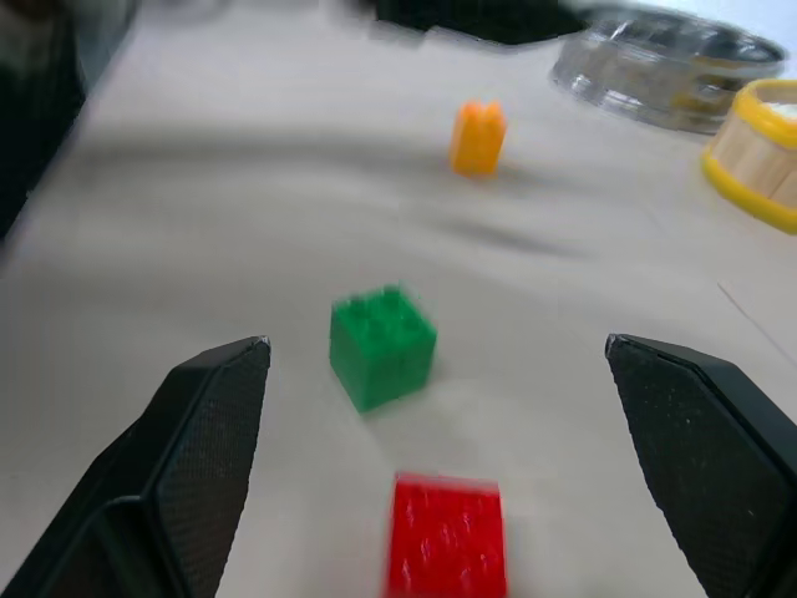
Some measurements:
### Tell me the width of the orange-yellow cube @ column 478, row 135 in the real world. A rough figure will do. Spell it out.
three centimetres

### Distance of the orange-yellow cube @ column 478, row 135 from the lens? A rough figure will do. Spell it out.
thirty-three centimetres

